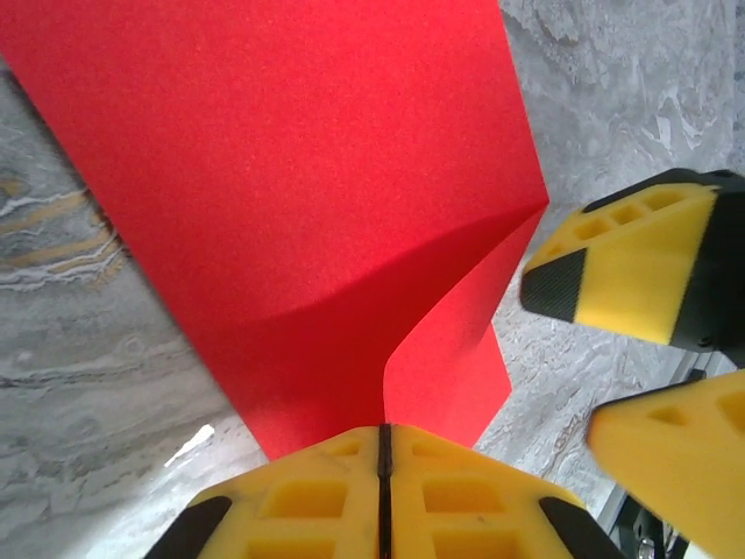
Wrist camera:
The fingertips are 3.3 cm off the table.
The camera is 9.6 cm above the table.
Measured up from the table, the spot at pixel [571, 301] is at 3.1 cm.
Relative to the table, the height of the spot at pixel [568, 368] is 0.0 cm.
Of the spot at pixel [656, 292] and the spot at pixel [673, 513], the spot at pixel [656, 292] is lower.
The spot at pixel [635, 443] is 6.9 cm above the table.
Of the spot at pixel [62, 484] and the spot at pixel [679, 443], the spot at pixel [679, 443] is higher.
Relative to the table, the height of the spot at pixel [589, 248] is 3.8 cm.
